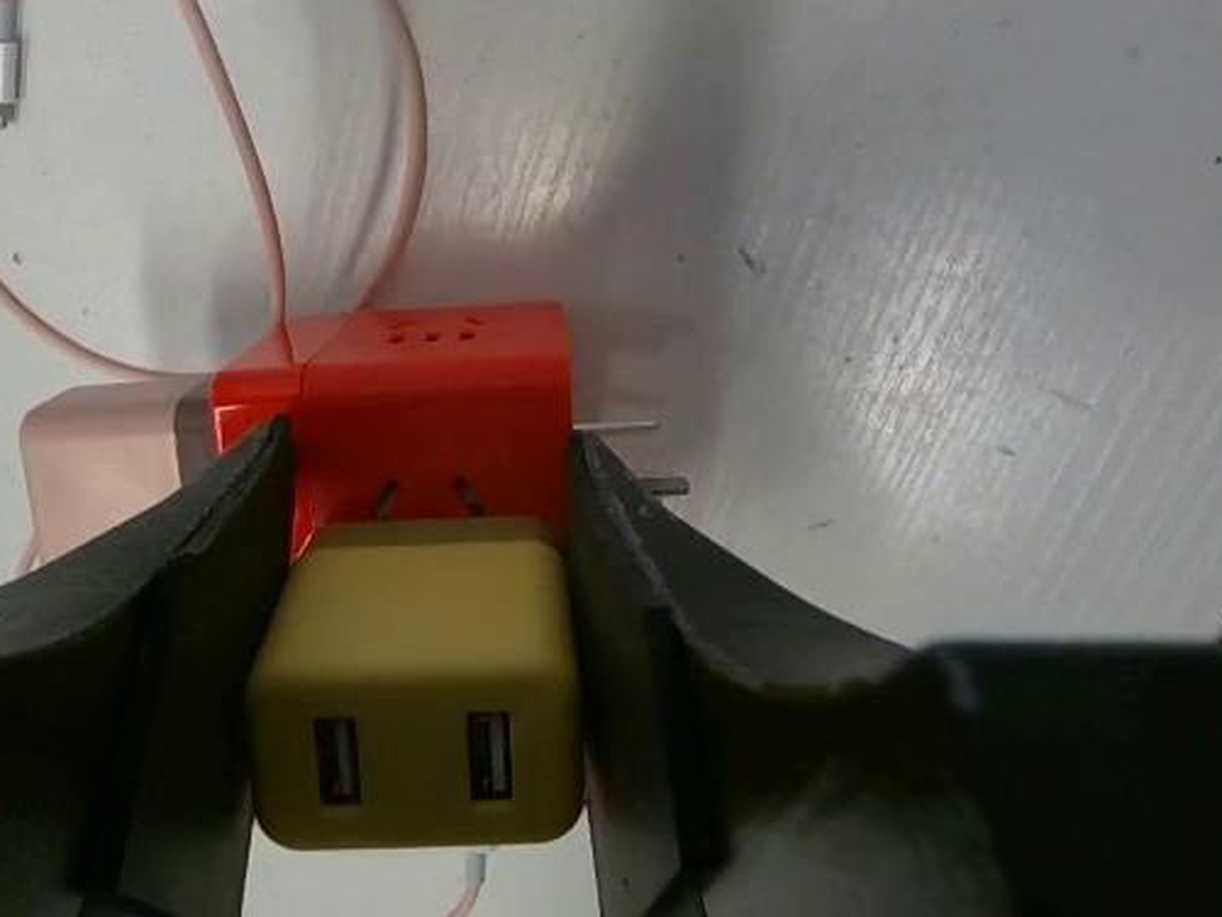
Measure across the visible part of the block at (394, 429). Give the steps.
True size: about 5.7 cm
Endpoints: (215, 443), (572, 417)
Size in pixels = sqrt((572 - 215)^2 + (443 - 417)^2) = 358 px
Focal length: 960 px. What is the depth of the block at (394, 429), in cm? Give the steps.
Distance from the camera = focal length * true size / size in pixels = 960 * 5.7 / 358 = 15.3 cm
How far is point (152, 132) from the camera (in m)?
0.22
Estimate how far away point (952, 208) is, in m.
0.18
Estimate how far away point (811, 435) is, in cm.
19.7
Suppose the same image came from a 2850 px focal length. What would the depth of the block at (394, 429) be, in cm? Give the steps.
Distance from the camera = focal length * true size / size in pixels = 2850 * 5.7 / 358 = 45.4 cm
